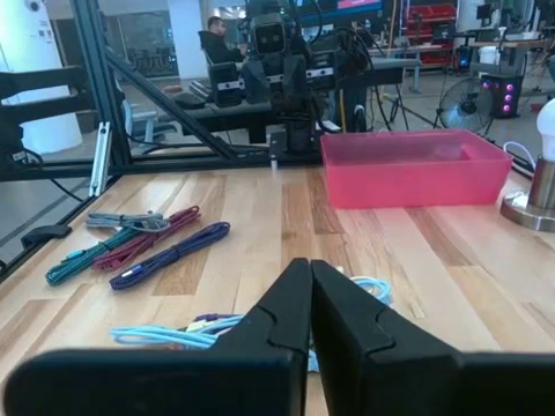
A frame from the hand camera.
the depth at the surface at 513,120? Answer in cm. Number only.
379.4
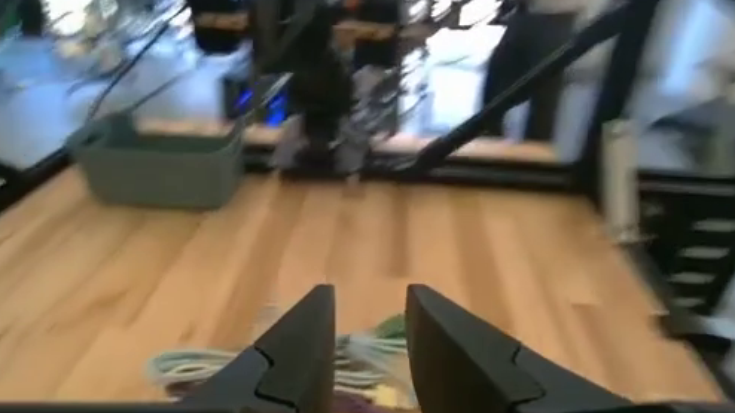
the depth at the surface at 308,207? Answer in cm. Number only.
61.4
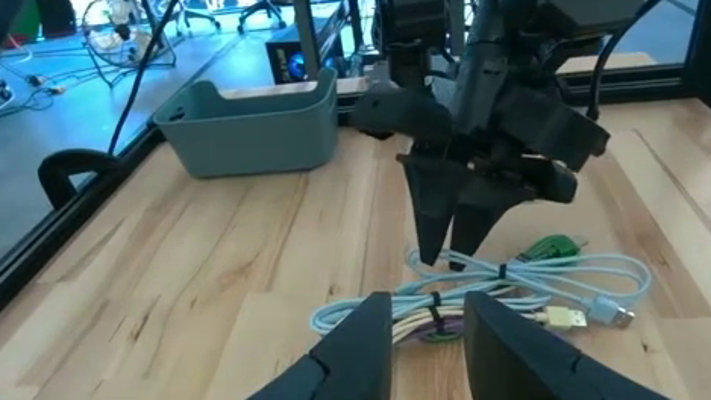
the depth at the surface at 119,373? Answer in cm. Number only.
37.4
